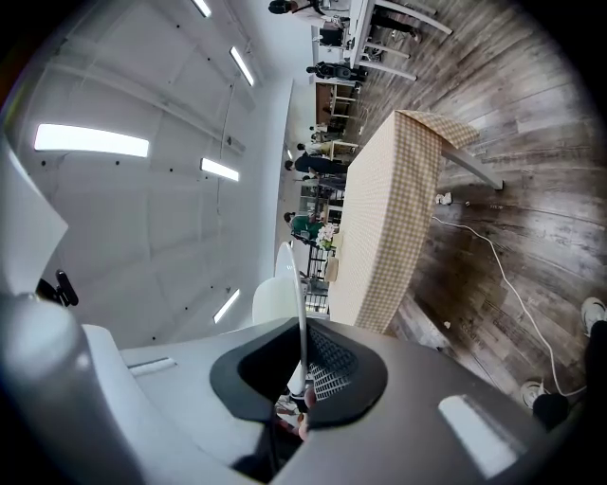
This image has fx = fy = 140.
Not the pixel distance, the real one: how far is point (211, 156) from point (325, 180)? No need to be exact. 9 ft
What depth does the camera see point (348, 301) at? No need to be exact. 2 ft
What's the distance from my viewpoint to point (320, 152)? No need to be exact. 12 ft
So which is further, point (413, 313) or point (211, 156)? Point (211, 156)
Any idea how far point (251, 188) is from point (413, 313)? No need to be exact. 15 ft
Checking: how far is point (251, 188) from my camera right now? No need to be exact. 13 ft
